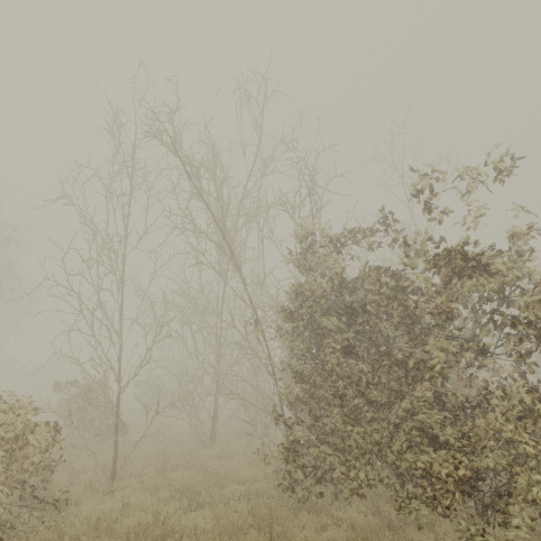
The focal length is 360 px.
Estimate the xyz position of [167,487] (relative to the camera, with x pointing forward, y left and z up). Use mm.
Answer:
(8452, 2575, -5447)

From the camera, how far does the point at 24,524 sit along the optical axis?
579cm

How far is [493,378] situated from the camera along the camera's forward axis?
35.6 ft

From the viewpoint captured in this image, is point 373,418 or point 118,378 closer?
point 373,418

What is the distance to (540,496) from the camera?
4990mm

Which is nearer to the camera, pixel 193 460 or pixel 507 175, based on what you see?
pixel 507 175

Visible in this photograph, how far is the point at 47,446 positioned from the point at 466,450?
25.0 ft

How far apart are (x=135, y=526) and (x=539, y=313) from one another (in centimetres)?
757

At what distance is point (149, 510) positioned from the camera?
6.70 metres

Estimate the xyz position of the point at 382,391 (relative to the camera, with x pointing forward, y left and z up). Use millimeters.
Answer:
(6809, -2069, -2297)

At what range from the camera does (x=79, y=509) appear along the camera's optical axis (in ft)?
21.8

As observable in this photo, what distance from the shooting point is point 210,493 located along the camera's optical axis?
806 centimetres

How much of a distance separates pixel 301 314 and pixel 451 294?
310 centimetres

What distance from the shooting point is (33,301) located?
30638 millimetres

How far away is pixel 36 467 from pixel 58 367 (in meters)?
27.8

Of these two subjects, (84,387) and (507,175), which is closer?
(507,175)

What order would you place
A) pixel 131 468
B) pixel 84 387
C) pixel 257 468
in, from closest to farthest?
1. pixel 131 468
2. pixel 257 468
3. pixel 84 387

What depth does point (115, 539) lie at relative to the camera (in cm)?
569

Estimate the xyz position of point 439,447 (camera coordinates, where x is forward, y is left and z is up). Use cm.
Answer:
(594, -273, -291)

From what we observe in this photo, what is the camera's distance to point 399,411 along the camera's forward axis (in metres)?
6.05

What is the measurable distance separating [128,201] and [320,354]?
25.0 feet

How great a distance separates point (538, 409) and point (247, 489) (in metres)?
6.38

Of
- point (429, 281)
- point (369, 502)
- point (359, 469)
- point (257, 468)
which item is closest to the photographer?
point (429, 281)
